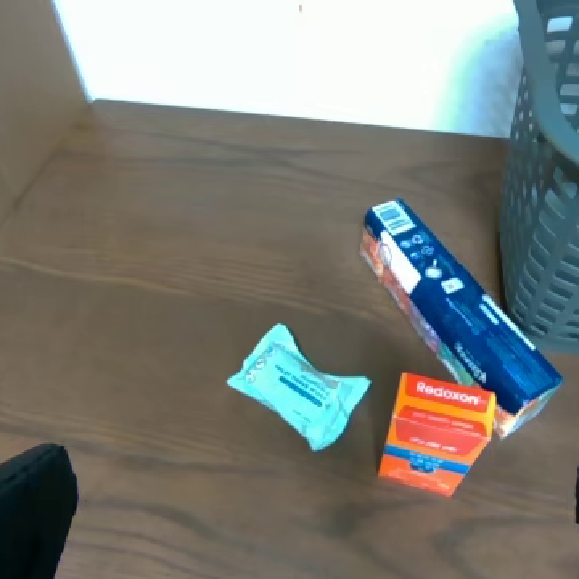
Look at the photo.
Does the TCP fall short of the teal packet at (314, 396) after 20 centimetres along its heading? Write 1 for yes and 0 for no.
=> 1
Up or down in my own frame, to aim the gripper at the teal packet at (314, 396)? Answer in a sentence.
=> You'd move down.
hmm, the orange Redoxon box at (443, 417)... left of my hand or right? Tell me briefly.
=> Right, as far as I can tell.
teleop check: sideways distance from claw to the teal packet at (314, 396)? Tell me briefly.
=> Estimate: 1 centimetre to the left.
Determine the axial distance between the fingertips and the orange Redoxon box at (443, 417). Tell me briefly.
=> Around 22 centimetres to go.
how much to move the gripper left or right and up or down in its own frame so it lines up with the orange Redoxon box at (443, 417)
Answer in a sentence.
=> You'd move 8 centimetres right and 17 centimetres down.
